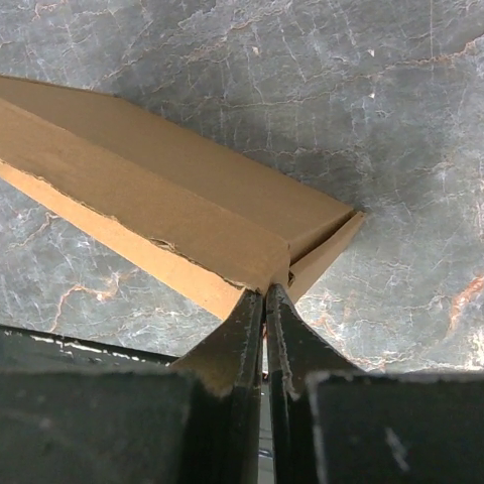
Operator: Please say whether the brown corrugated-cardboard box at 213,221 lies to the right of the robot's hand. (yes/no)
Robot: no
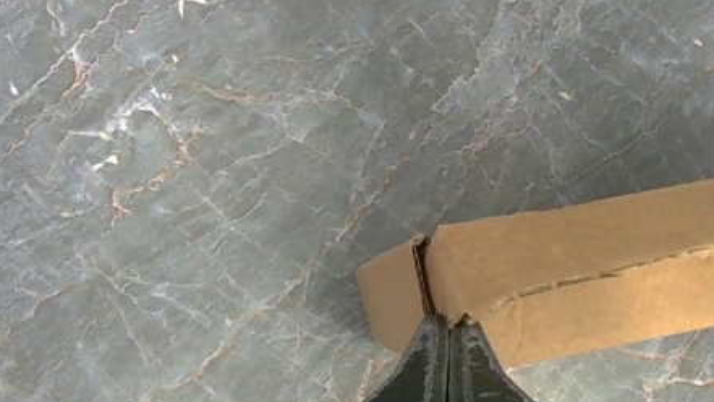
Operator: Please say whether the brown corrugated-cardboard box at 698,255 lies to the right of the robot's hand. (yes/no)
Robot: yes
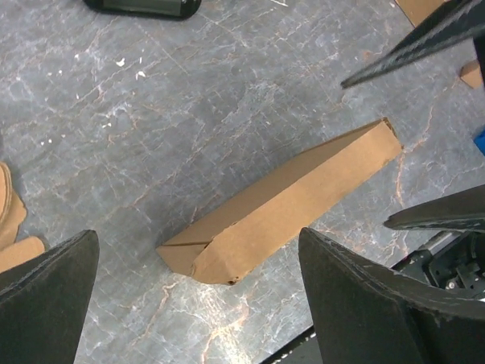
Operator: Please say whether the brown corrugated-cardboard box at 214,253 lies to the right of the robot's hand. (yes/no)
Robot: yes
